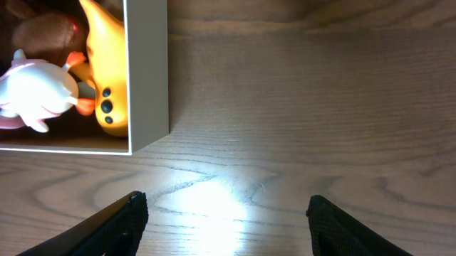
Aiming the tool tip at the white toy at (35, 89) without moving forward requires 17.7 cm left and 1.4 cm up.
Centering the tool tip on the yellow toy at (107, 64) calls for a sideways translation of 12.7 cm left.
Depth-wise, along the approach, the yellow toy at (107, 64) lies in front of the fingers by 17.6 cm.
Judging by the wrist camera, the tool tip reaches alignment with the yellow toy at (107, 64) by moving up.
